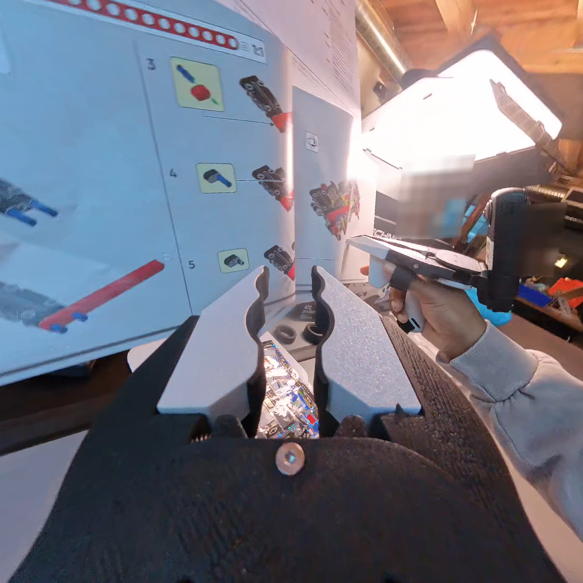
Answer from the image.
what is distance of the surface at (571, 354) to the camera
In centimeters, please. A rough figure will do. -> 107 centimeters
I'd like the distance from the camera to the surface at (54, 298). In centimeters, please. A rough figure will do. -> 13 centimeters
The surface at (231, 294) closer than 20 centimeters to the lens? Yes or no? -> yes
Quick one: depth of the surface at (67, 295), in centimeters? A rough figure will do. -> 13 centimeters
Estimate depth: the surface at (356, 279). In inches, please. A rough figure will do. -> 15 inches
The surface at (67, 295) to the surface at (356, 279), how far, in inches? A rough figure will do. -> 13 inches
